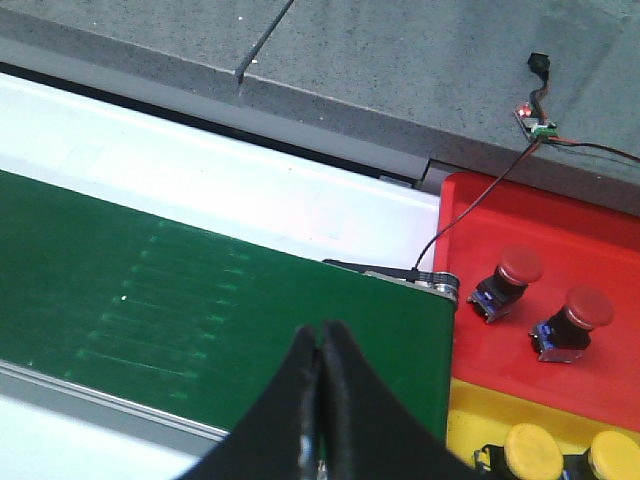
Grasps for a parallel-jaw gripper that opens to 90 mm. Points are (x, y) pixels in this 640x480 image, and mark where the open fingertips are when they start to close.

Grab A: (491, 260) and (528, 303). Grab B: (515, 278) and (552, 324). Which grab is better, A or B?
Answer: A

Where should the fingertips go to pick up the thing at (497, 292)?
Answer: [[479, 262], [538, 301]]

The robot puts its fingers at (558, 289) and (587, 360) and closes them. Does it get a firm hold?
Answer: Yes

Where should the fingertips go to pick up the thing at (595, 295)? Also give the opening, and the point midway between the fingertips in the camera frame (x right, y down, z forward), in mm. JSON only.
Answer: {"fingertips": [[530, 320], [615, 326]], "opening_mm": 76, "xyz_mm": [219, 81, 423]}

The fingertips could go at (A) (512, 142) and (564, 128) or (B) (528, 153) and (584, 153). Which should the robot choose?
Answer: A

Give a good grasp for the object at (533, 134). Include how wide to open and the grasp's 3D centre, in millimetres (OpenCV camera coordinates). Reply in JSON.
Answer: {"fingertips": [[501, 120], [565, 131]], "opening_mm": 69, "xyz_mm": [228, -108, 522]}

